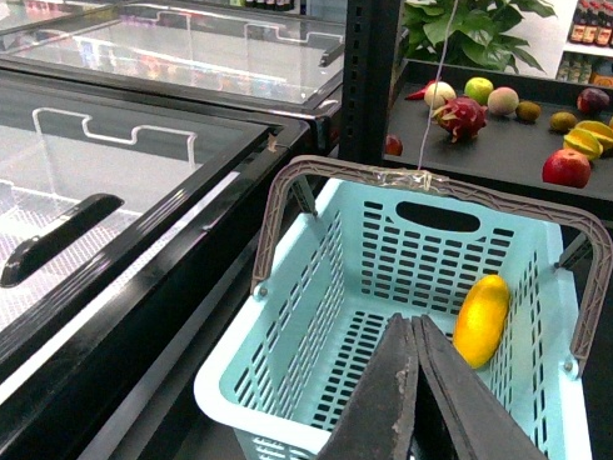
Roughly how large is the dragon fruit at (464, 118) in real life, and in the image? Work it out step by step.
Actual size: about 10.8 cm
Opposite edges: (449, 100), (477, 134)
Size in pixels = sqrt((477 - 449)^2 + (134 - 100)^2) = 44 px
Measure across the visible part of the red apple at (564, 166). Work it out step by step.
Actual size: about 9.1 cm
Opposite edges: (546, 163), (590, 171)
Size in pixels = sqrt((590 - 546)^2 + (171 - 163)^2) = 45 px
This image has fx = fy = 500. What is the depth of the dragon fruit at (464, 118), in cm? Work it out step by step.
Distance = focal length * actual size / size in pixels = 500 * 10.8 / 44 = 122.7 cm
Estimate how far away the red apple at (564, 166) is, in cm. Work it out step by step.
Distance = focal length * actual size / size in pixels = 500 * 9.1 / 45 = 101.1 cm
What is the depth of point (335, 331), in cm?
67.8
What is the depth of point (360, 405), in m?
0.071
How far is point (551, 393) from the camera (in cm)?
40.6
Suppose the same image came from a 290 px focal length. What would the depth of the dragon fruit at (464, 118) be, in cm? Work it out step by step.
Distance = focal length * actual size / size in pixels = 290 * 10.8 / 44 = 71.2 cm
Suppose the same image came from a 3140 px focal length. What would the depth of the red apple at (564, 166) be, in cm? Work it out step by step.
Distance = focal length * actual size / size in pixels = 3140 * 9.1 / 45 = 635.0 cm
